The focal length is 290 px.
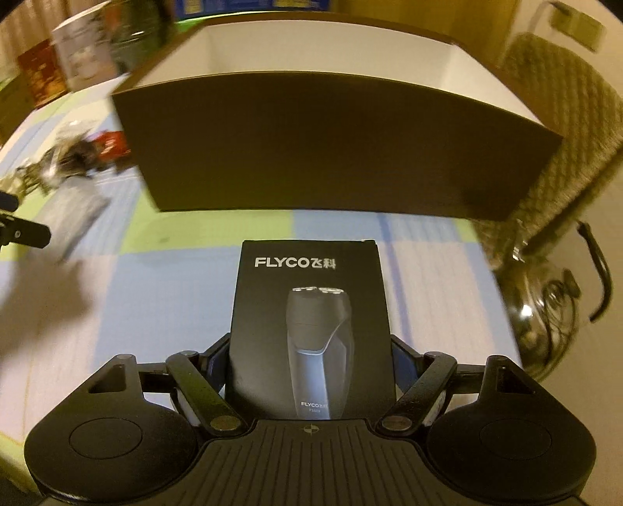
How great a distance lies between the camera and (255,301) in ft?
0.40

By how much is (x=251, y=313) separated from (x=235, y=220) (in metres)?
0.12

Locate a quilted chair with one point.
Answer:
(564, 97)

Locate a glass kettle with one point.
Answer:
(545, 304)

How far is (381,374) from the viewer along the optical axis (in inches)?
4.21

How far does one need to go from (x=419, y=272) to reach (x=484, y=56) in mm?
798

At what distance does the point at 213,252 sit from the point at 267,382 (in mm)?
124

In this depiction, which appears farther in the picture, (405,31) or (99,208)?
(405,31)

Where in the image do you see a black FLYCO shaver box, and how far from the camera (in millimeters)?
(309, 311), 118 millimeters

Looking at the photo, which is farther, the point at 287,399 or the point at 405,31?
the point at 405,31

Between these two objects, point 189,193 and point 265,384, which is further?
point 189,193

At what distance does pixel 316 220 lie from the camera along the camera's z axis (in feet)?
0.73

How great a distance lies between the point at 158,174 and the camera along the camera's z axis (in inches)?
7.29

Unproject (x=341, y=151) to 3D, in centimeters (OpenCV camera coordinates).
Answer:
(2.0, -7.6, 17.7)

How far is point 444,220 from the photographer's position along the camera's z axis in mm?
232

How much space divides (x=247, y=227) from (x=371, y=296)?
0.13 m

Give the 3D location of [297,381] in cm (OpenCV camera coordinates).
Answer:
(-0.5, 4.2, 10.5)

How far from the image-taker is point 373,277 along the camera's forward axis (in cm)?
12.8

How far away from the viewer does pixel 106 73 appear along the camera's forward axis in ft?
1.23

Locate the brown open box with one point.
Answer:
(334, 143)

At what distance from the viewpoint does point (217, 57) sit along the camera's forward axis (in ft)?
0.95
